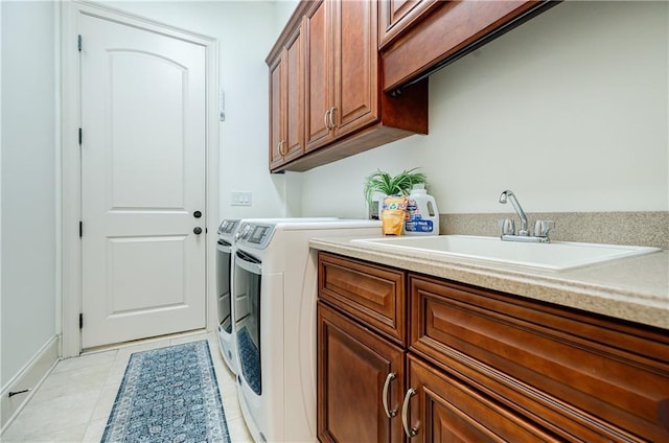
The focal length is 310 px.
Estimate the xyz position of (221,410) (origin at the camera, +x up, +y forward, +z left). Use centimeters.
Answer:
(-89, 145, 54)

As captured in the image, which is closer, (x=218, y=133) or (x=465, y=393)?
(x=465, y=393)

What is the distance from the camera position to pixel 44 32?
1.85 meters

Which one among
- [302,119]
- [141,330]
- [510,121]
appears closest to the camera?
[510,121]

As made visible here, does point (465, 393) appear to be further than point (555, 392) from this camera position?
Yes

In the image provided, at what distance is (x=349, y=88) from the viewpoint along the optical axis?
138 cm

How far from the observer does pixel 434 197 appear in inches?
53.9

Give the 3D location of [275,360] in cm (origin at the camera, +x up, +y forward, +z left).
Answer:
(-49, 108, 21)

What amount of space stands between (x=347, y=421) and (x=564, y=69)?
1267mm

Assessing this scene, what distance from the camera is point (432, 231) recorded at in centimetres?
129

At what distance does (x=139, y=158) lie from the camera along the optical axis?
226cm

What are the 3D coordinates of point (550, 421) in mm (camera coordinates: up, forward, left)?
(-300, 458, -323)

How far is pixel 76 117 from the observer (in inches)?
81.2

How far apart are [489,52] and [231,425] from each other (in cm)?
186

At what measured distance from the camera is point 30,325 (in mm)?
1642

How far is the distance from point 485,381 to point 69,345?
2.54 metres

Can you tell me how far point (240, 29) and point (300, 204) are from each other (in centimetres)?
154

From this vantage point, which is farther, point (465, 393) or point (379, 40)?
point (379, 40)

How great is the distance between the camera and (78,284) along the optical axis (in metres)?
2.08

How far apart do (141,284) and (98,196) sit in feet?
2.26

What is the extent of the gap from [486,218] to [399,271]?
0.60 meters

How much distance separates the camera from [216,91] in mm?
2475

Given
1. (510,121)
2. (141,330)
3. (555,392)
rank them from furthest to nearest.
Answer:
(141,330) > (510,121) > (555,392)
